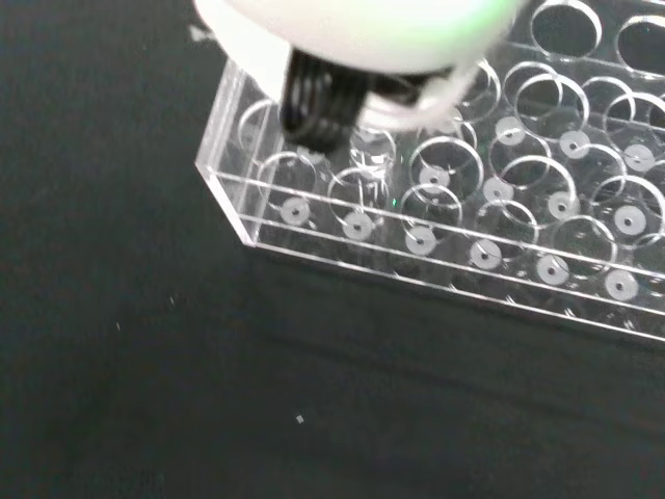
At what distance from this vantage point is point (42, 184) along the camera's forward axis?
24.9 cm

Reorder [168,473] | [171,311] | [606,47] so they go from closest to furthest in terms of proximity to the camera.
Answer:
1. [168,473]
2. [171,311]
3. [606,47]

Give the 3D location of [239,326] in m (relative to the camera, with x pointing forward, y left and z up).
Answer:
(0.228, 0.035, -0.028)

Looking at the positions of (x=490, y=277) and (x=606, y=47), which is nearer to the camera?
(x=490, y=277)

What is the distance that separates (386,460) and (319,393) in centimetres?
3.1

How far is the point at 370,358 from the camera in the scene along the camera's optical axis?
22.5 centimetres

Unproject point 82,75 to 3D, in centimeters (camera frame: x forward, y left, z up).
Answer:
(27.0, 10.7, 7.4)

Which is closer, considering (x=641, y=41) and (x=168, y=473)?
(x=168, y=473)

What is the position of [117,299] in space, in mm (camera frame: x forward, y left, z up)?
(231, 79, -18)

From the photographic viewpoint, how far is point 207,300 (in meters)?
0.23

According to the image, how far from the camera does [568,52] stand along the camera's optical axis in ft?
0.89

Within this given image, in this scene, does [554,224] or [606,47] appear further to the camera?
[606,47]

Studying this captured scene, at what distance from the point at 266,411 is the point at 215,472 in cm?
2.5

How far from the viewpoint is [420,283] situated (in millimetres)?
236

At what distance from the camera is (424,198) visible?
24.3cm

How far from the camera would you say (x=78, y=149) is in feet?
0.84

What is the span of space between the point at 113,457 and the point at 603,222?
7.54 inches

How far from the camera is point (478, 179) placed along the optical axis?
245mm

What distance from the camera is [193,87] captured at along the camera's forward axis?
26.9cm

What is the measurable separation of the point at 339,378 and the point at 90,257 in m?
0.10

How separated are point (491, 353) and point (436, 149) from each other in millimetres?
82

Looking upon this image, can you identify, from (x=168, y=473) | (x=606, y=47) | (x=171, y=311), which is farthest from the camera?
(x=606, y=47)

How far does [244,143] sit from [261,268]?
0.05m
